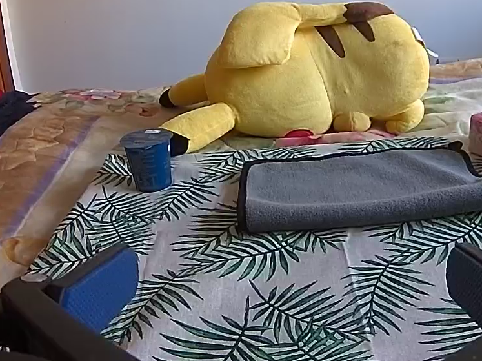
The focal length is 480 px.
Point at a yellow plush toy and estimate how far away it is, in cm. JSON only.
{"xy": [311, 84], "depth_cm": 77.0}
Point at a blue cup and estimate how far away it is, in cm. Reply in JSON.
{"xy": [148, 164], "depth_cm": 57.2}
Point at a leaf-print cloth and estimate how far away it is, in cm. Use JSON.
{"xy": [291, 290], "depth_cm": 39.6}
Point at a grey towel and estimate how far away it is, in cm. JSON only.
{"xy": [366, 190], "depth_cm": 54.3}
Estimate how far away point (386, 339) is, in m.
0.333
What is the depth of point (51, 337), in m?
0.069
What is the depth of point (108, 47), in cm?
177.0
